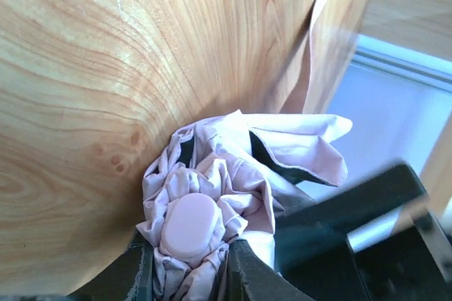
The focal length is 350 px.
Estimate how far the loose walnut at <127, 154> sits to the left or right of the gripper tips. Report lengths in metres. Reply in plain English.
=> I can't answer that: there isn't a loose walnut in the photo.
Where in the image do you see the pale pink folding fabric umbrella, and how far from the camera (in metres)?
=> <194, 226>, 0.116 meters
